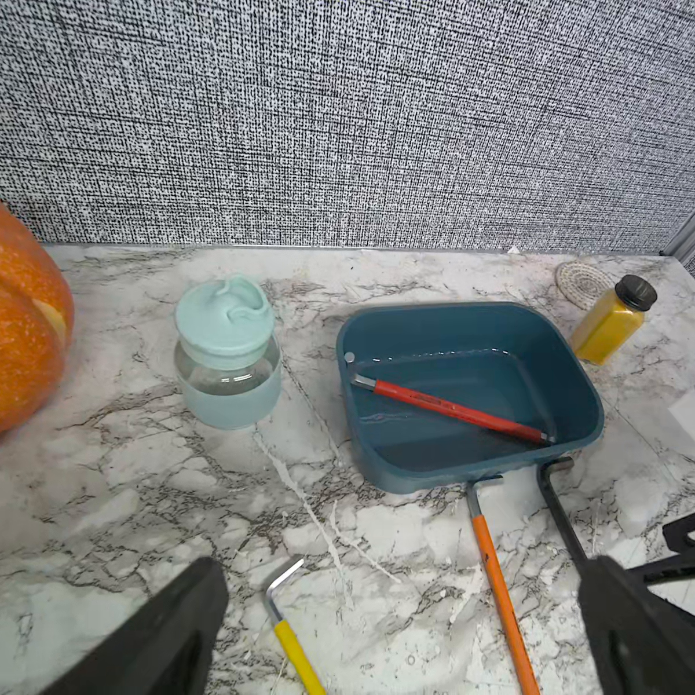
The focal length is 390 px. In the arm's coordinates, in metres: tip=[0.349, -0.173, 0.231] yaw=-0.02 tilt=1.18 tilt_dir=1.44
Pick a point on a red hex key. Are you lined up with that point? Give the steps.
Red hex key: pixel (453, 409)
Spot straight below the gripper: (315, 654)
Offset right in the image ≈ 0.109 m
Offset up in the image ≈ 0.181 m
Image right, in the arm's axes = (cos(yaw), sin(yaw)) = (cos(-0.02), sin(-0.02)) = (1.000, -0.020)
Image up, in the arm's axes = (-sin(yaw), cos(yaw)) = (0.020, 1.000)
Move = offset right * image right + offset up * image up = 0.109 * (1.000, -0.020) + 0.181 * (0.020, 1.000) = (0.113, 0.179) m
New position = tip + move = (0.349, -0.173) + (0.113, 0.179) = (0.462, 0.006) m
Length of the move = sqrt(0.113^2 + 0.179^2) = 0.212 m
Lined up (within 0.02 m)? 0.212 >= 0.02, so no
